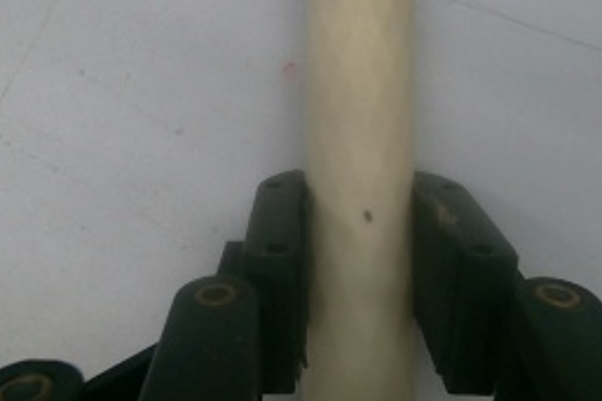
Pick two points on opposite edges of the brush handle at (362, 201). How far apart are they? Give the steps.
Actual size ≈ 1.7 cm
Edge pixels: (312, 201), (411, 201)
Apparent size = 411 - 312 = 99 px
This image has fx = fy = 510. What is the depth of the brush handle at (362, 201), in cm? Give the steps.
Distance = focal length · actual size / apparent size = 510 · 1.7 / 99 = 8.8 cm
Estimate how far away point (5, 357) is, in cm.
10.7
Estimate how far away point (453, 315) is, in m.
0.074
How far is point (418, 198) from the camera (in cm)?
8.8
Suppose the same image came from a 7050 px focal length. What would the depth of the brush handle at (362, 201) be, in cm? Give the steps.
Distance = focal length · actual size / apparent size = 7050 · 1.7 / 99 = 121.1 cm
